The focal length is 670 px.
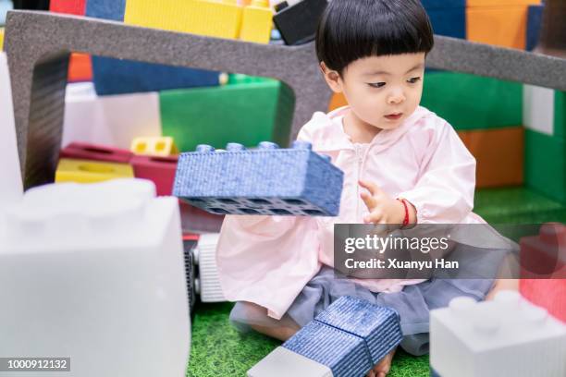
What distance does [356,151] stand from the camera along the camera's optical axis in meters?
1.00

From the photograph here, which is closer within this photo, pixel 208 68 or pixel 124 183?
pixel 124 183

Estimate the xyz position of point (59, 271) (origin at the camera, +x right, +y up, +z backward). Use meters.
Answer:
(-0.20, -0.07, -0.59)

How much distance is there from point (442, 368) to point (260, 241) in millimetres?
413

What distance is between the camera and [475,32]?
150 centimetres

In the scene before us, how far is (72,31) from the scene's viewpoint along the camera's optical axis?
1234 mm

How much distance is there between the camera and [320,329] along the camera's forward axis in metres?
0.87

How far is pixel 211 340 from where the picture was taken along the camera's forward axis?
1.01 metres

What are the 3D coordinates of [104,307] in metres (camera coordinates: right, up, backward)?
(-0.16, -0.11, -0.59)

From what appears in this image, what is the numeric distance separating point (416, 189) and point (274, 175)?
1.00 ft

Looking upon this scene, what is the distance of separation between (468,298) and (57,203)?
396 mm

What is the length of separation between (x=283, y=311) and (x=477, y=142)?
1017 mm

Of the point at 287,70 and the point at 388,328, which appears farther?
the point at 287,70

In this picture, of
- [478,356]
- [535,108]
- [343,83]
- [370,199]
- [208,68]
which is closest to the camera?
[478,356]

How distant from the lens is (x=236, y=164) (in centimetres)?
71

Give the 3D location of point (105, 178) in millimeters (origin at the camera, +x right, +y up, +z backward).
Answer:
(-376, 21, -1421)

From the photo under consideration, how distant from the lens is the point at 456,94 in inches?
68.8

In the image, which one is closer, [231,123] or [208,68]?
[208,68]

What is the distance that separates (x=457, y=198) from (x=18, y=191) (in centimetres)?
56

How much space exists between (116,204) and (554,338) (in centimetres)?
42

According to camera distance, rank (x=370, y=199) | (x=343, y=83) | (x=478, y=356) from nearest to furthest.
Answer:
(x=478, y=356) < (x=370, y=199) < (x=343, y=83)

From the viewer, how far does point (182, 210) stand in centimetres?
152

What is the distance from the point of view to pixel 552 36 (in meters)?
1.48
